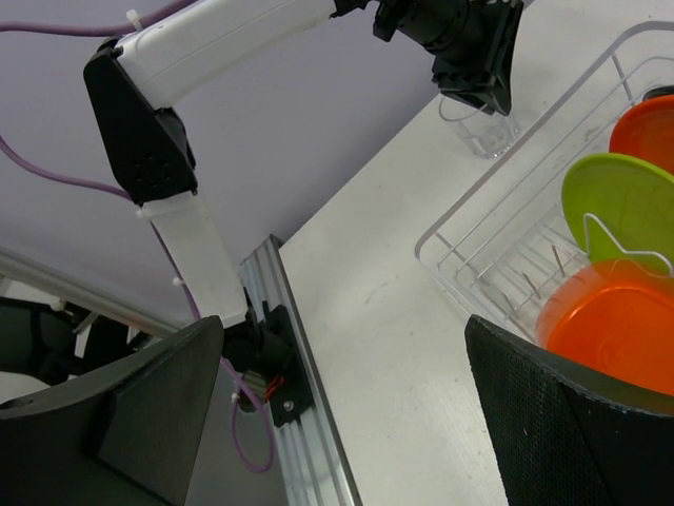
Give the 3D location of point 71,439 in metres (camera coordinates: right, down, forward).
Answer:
(-0.045, 0.029, 0.067)

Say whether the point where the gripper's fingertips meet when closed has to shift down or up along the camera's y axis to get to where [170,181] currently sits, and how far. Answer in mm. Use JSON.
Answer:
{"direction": "up", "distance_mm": 91}

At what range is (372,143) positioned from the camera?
79.4 centimetres

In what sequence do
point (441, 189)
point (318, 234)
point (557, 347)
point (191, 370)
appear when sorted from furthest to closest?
1. point (318, 234)
2. point (441, 189)
3. point (557, 347)
4. point (191, 370)

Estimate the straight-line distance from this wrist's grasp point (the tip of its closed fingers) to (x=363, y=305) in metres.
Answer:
0.450

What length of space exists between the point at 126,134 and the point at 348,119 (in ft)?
1.522

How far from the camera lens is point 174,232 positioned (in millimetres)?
426

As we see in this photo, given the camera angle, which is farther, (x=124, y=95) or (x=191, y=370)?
(x=124, y=95)

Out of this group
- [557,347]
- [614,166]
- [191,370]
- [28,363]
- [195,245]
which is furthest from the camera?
[28,363]

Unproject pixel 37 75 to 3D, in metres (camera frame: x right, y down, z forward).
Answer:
(-0.425, -0.254, 0.565)

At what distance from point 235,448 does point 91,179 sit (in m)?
0.487

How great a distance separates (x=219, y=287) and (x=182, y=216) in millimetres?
101

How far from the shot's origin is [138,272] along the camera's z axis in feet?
2.640

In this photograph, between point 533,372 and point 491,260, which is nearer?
point 533,372

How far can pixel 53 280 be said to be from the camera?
69.8cm

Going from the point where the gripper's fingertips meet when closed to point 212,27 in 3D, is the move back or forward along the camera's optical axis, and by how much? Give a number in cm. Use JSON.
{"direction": "forward", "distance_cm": 18.0}

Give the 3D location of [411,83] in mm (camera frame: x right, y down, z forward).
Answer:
(118, -316, 742)

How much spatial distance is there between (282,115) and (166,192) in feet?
1.214

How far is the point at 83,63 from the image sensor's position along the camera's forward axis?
0.572m

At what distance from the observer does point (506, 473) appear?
0.364 ft

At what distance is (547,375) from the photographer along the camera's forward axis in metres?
0.088

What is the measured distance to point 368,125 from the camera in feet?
2.518

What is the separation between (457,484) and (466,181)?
380mm

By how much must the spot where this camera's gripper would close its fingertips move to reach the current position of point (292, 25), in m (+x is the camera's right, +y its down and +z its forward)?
(-0.043, -0.214, 0.195)

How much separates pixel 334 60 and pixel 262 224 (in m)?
0.332

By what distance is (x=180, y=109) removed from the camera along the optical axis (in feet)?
2.133

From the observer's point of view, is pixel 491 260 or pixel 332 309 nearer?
pixel 491 260
